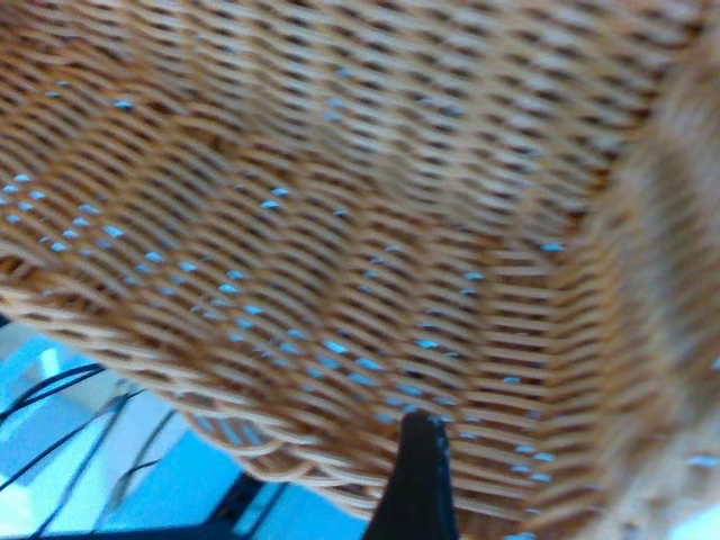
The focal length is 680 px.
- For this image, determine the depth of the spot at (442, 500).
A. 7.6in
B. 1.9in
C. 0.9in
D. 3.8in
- D. 3.8in
